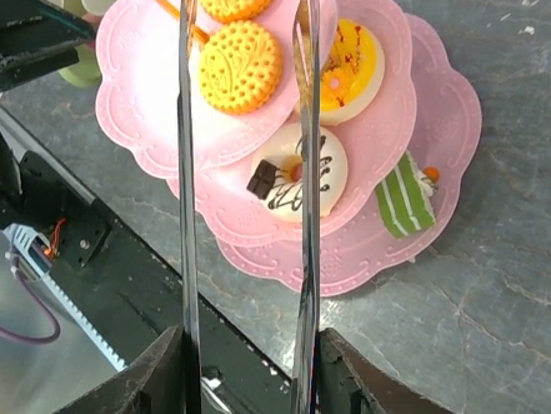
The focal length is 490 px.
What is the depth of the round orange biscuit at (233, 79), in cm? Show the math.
True span ≈ 4.6 cm
Opposite edges: (219, 109), (260, 27)
Span in the image = √((260 - 219)² + (109 - 27)²) = 92 px
Distance = focal length · true span / span in the image = 490 · 4.6 / 92 = 24.5 cm
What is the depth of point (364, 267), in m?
0.415
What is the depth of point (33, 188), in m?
0.560
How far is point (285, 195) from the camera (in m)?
0.325
